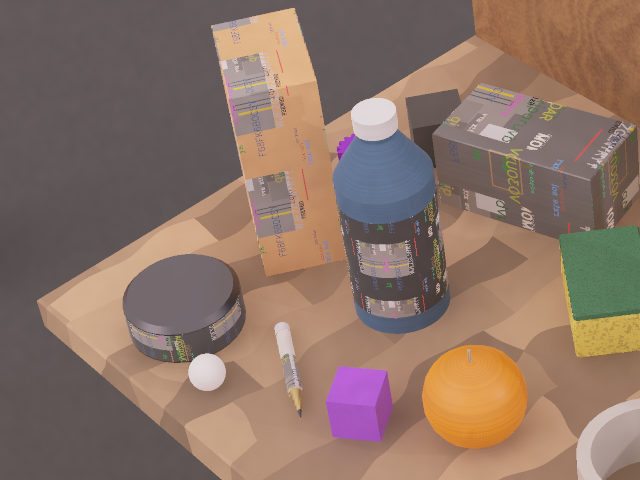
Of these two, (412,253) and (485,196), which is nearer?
(412,253)

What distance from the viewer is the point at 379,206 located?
1.292 meters

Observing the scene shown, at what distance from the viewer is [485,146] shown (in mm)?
1406

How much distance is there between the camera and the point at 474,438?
1.241 metres

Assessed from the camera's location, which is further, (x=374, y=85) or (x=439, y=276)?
(x=374, y=85)

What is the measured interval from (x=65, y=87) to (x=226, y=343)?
1.664 metres

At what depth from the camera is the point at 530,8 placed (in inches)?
60.81

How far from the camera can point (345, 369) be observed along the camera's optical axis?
129.8cm

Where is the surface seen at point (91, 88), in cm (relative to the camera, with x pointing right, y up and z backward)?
(-34.8, 23.1, -296.6)

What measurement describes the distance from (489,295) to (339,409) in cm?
16.6

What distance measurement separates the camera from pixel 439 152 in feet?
4.708

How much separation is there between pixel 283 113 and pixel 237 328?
6.22 inches

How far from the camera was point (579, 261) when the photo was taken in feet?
4.383

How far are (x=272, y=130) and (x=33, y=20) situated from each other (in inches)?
73.13

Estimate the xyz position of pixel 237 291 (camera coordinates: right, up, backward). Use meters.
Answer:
(-0.058, -0.036, -1.376)

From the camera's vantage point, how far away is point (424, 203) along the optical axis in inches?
51.41

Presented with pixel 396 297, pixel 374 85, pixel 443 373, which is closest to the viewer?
pixel 443 373
